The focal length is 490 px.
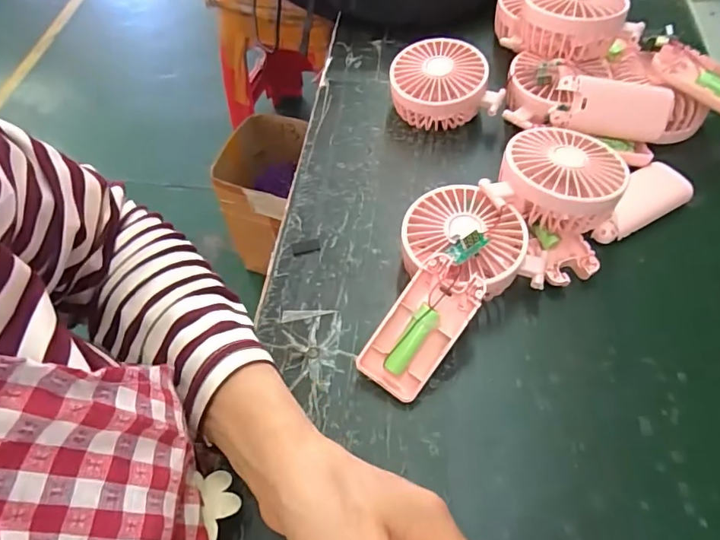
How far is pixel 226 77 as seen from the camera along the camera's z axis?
3.846 feet

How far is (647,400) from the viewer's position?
318 millimetres

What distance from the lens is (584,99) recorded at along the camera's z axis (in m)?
0.400

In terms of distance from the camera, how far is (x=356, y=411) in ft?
1.071

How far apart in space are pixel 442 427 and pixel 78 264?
23.7 cm

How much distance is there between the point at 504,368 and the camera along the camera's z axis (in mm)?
338

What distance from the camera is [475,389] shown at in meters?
0.330

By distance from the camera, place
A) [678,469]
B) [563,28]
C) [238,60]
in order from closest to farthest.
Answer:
[678,469] → [563,28] → [238,60]

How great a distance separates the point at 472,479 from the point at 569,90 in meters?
0.313

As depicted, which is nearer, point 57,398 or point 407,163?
point 57,398

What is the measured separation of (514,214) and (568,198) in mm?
38

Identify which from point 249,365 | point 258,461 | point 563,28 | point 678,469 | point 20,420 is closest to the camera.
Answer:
point 20,420

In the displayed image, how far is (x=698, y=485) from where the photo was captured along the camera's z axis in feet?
0.952

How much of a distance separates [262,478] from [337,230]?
0.227 m

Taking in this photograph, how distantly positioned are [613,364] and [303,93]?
1.417 metres

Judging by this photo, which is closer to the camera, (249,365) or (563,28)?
(249,365)

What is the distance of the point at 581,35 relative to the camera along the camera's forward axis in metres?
0.413

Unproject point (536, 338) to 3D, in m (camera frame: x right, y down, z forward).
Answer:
(0.126, 0.049, 0.347)

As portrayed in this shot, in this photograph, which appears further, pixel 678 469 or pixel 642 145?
pixel 642 145

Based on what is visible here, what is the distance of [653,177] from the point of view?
0.397 m

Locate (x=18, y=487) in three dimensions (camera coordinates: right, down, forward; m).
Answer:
(-0.111, 0.071, 0.162)

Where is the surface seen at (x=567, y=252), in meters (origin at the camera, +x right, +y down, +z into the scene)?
(0.160, -0.013, 0.374)

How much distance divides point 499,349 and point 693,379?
0.129 meters
